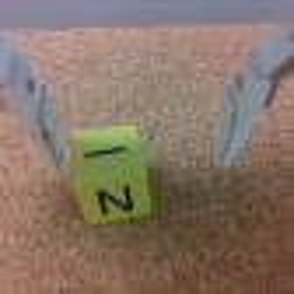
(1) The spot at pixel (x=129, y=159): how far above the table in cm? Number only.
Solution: 3.6
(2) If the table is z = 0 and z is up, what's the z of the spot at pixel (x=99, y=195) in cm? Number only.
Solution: 2.4
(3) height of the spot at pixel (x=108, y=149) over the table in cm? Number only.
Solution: 3.7
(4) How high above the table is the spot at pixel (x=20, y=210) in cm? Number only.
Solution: 0.0
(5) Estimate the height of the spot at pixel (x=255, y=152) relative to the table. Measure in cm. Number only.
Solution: 0.0
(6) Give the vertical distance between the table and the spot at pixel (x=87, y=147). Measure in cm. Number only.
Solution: 3.7
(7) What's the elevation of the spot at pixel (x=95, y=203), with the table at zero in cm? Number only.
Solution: 1.8
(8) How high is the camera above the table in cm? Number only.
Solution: 16.7
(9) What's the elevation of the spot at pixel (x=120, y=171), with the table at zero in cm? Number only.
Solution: 3.6
